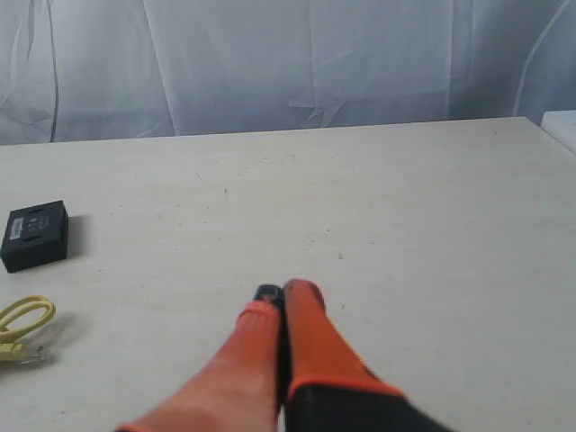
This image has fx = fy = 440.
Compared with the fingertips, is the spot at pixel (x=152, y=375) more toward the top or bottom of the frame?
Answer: Bottom
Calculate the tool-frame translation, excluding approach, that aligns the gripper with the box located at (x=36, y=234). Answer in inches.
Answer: Left 9.6 in, down 4.6 in
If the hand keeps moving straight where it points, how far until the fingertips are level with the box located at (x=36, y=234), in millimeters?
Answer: Approximately 305 mm
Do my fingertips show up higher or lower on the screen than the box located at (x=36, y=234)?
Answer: Lower
